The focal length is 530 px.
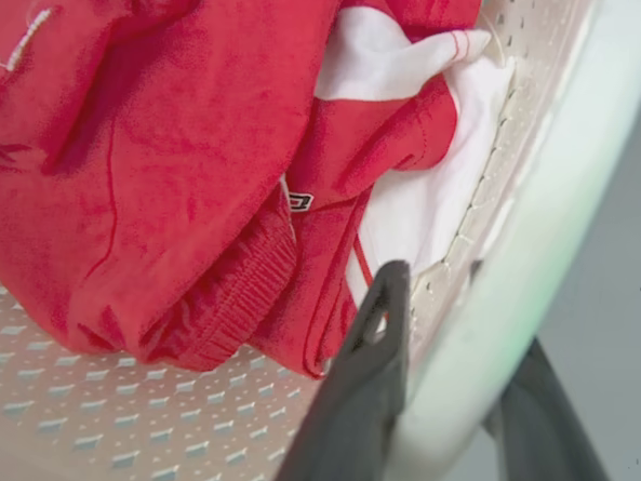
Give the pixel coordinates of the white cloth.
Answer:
(422, 209)

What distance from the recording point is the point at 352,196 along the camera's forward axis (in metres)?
0.231

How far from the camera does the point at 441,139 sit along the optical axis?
222 millimetres

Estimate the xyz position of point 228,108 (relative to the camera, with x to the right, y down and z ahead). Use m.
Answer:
(-0.035, -0.051, 0.219)

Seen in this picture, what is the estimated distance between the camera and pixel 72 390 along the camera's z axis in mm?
217

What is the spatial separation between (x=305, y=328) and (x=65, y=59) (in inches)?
5.29

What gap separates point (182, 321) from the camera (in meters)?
0.223

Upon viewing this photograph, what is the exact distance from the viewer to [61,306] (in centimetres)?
23.1

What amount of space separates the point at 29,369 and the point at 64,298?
0.028 m

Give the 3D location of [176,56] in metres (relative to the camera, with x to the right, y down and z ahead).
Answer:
(-0.055, -0.072, 0.225)

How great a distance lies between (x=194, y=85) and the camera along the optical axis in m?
0.223

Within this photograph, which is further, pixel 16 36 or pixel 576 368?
pixel 576 368

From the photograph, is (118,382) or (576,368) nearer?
(118,382)

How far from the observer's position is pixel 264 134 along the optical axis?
21.5 cm

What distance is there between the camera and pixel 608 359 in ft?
1.159

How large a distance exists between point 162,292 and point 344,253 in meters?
0.072

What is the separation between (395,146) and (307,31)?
0.186 feet

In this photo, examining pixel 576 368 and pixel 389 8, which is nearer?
pixel 389 8
